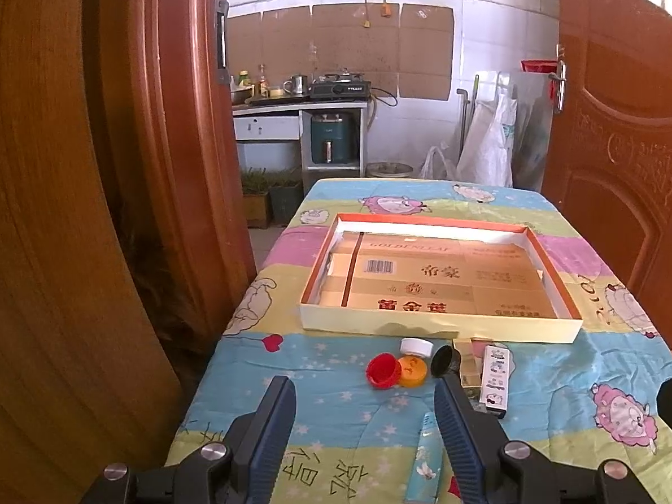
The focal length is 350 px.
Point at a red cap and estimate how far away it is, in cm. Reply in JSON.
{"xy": [384, 372], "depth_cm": 30.1}
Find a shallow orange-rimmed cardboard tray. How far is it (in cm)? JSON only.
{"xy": [387, 274], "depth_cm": 42.9}
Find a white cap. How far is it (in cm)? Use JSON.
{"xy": [412, 346], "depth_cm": 31.0}
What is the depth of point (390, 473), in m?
0.23
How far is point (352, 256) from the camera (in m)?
0.46
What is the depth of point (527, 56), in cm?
171.4
